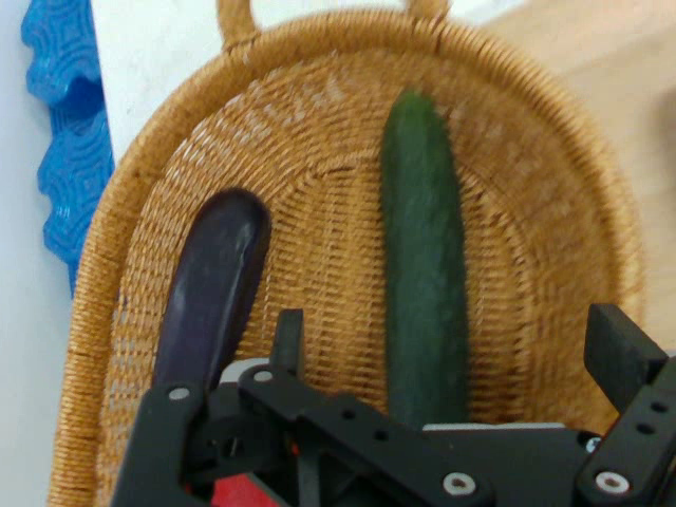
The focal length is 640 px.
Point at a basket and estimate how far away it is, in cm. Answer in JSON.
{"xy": [548, 243], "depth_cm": 29.5}
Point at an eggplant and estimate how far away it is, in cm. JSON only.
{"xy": [211, 286], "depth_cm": 32.3}
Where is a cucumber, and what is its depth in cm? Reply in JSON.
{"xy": [423, 265], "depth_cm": 27.9}
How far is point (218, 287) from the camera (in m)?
0.322
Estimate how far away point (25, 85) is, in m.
0.572
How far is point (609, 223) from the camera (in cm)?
22.9
